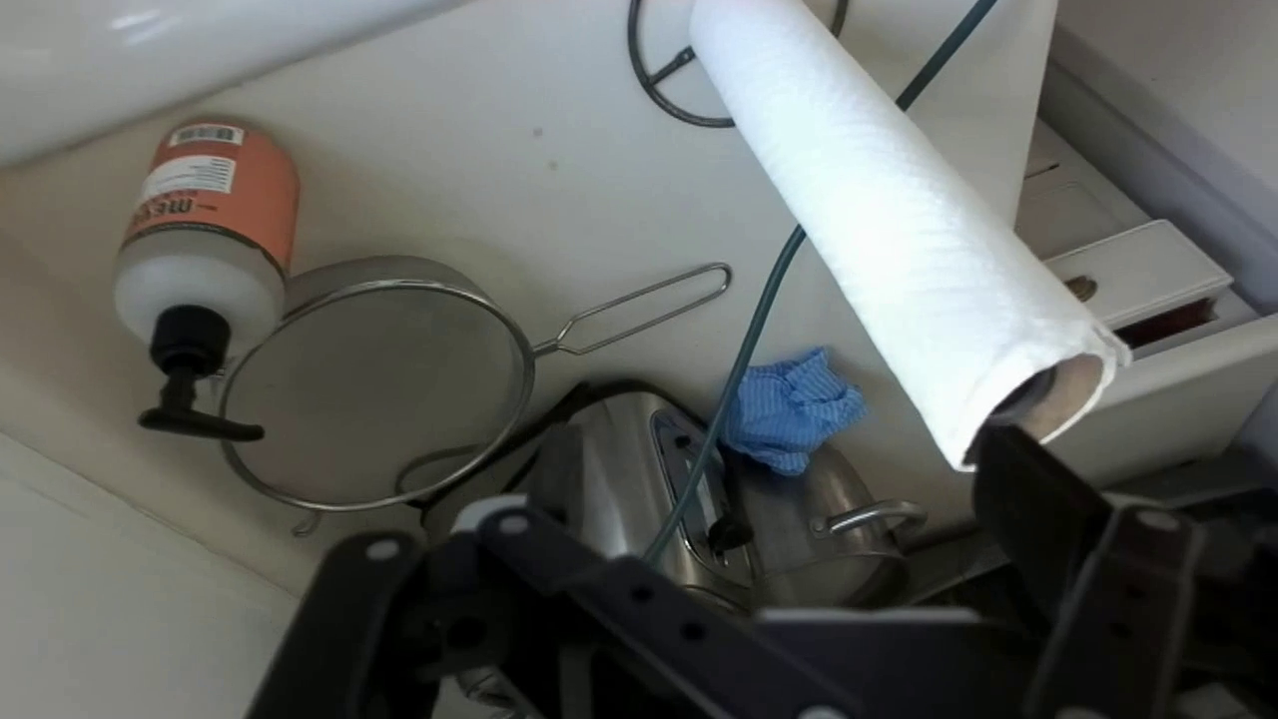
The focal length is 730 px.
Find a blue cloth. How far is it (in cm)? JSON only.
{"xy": [794, 410], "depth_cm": 63.2}
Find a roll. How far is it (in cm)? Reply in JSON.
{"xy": [859, 191], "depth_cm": 25.7}
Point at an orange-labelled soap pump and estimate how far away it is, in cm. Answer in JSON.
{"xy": [210, 214], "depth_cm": 31.2}
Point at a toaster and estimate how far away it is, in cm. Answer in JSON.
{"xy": [619, 460], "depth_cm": 55.8}
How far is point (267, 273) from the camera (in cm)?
32.4
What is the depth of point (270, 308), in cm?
32.6
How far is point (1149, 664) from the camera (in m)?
0.079
